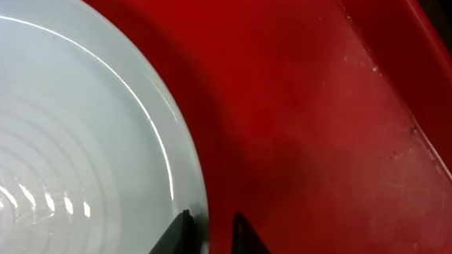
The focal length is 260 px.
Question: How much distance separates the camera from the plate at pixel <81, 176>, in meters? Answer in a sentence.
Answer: The distance from the camera to the plate at pixel <81, 176> is 0.112 m.

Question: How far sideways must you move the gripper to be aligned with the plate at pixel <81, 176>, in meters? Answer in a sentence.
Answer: The arm's lateral step to align the jaws with the plate at pixel <81, 176> is 0.057 m to the left.

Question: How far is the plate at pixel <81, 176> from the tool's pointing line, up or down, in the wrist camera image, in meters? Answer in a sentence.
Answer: The up/down move of the end effector in its own frame that lines it up with the plate at pixel <81, 176> is 0.007 m up.

